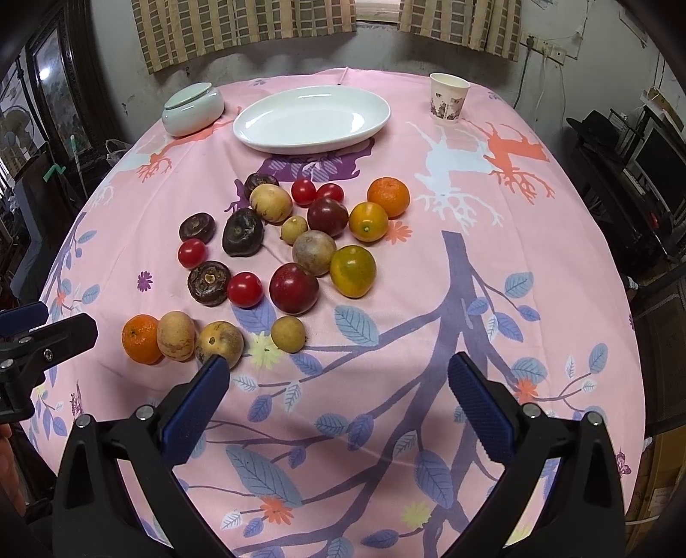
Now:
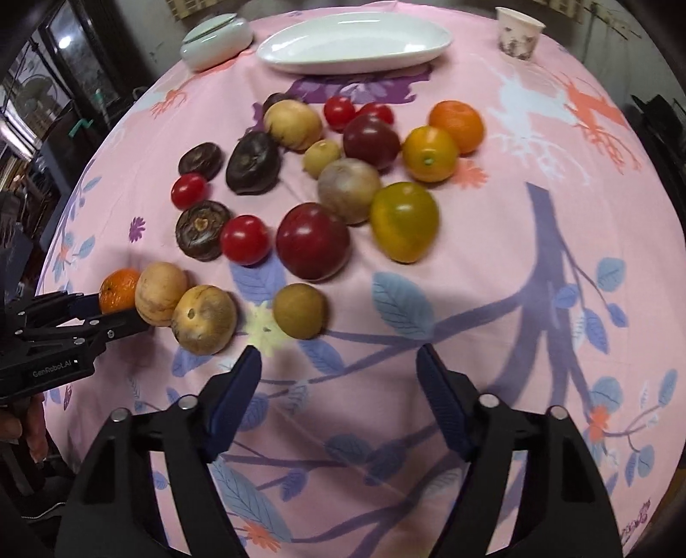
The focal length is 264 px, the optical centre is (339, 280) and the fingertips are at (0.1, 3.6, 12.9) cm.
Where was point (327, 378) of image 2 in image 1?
[311, 378]
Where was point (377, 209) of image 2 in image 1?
[334, 265]
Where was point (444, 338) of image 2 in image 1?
[387, 343]
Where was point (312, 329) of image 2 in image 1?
[299, 345]
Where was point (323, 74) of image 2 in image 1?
[288, 154]
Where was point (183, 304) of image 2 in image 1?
[204, 335]
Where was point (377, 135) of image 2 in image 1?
[331, 212]
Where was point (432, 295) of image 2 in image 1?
[375, 317]
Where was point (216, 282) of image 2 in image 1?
[225, 319]
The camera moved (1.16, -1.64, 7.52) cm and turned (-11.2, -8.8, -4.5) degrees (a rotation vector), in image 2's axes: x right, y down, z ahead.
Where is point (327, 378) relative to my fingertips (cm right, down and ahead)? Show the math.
In image 1: (311, 378)
Lens distortion: small
Corrected for the turn = (311, 378) rotated by (11.2, 8.8, 4.5) degrees = (347, 321)
Disparity in y = 321 - 378 = -57 px
Pixels from centre = 321 - 280 = 41 px
Depth = (focal length * move down - pixels from centre * move ahead) / disparity = (264 * (-1.64) - 41 * 7.52) / (-57) = (-432.96 - 308.32) / (-57) = -741.28 / (-57) = 13.0 cm
Right of the camera: about -0.6 cm
Down from the camera: about 5.1 cm
From the fingertips = (right, down, depth) - fingertips = (-0.6, 5.1, 13.0) - (0.1, 3.6, 12.9) = (-0.7, 1.5, 0.1) cm
If I closed now, would that point be between the fingertips? maybe
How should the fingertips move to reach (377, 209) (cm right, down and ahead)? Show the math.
In image 1: (334, 265)
Lens distortion: small
Corrected for the turn = (334, 265) rotated by (11.2, 8.8, 4.5) degrees = (379, 213)
Disparity in y = 213 - 209 = 4 px, too small to triangulate
Depth: about 13.0 cm
Right of the camera = (x - centre x) * depth / focal length = (377 - 339) * 13.0 / 264 = 1.9 cm
Down from the camera = (y - centre y) * depth / focal length = (209 - 280) * 13.0 / 264 = -3.5 cm
From the fingertips = (right, down, depth) - fingertips = (1.9, -3.5, 13.0) - (0.1, 3.6, 12.9) = (1.8, -7.1, 0.1) cm
If I closed now, would that point be between the fingertips? no
